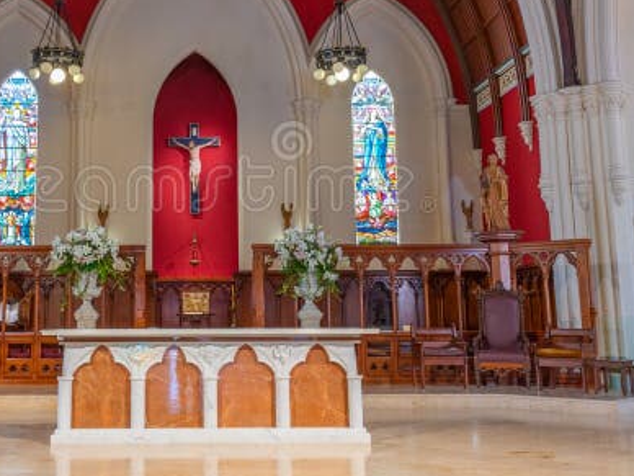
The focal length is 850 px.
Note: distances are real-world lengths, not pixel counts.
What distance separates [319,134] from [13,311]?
6.15 metres

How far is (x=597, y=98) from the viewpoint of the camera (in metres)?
11.3

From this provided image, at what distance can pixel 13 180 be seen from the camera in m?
14.9

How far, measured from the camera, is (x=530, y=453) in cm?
646

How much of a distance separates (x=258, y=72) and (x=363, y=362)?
6.97m

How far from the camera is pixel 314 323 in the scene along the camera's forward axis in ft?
31.1

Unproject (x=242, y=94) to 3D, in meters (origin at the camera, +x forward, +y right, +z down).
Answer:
(15.39, -1.36, -2.63)

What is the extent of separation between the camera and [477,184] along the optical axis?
15492 millimetres

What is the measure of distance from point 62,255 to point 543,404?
5.15m

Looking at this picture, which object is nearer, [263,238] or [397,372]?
[397,372]

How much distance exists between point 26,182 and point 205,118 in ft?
11.5

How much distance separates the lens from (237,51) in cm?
1549

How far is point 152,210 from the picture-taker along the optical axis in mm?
15032

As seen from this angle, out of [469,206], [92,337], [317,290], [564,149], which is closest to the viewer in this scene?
[92,337]

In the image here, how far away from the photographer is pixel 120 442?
658 centimetres

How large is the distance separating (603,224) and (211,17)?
7.91 metres

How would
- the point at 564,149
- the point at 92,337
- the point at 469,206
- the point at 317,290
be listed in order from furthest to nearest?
1. the point at 469,206
2. the point at 564,149
3. the point at 317,290
4. the point at 92,337

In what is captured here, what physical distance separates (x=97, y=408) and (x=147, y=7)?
33.7 feet

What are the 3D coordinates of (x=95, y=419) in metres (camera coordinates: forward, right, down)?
(6.67, -1.75, 1.43)

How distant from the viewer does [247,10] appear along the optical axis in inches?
610

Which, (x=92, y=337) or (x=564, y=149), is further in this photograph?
(x=564, y=149)

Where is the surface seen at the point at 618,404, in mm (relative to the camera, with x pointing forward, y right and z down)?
(8930, 2864, 1584)

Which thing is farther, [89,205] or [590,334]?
[89,205]
